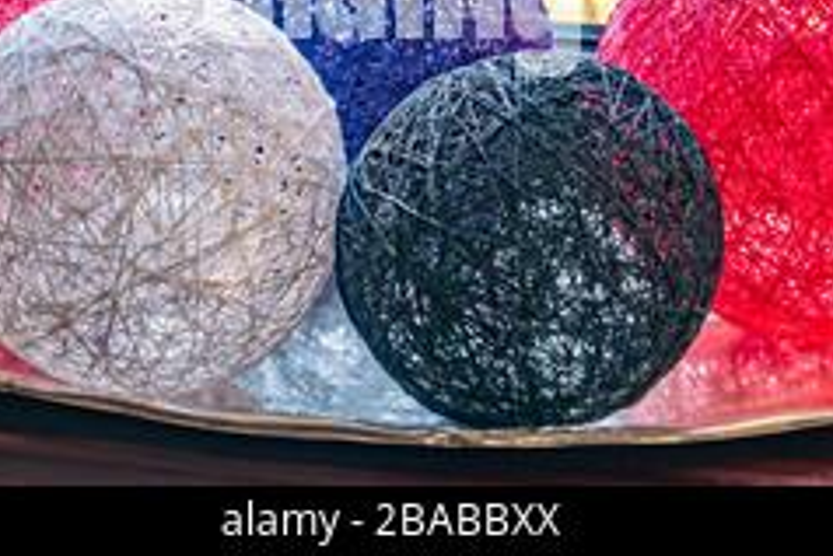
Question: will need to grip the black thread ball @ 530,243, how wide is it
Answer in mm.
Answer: 112 mm.

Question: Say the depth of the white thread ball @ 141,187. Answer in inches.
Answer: 38.2 in.

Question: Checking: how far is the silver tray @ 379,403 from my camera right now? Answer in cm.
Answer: 102.0 cm.

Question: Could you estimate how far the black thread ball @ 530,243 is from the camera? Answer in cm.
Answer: 95.4 cm.

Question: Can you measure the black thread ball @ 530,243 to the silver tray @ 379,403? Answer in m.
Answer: 0.096 m.

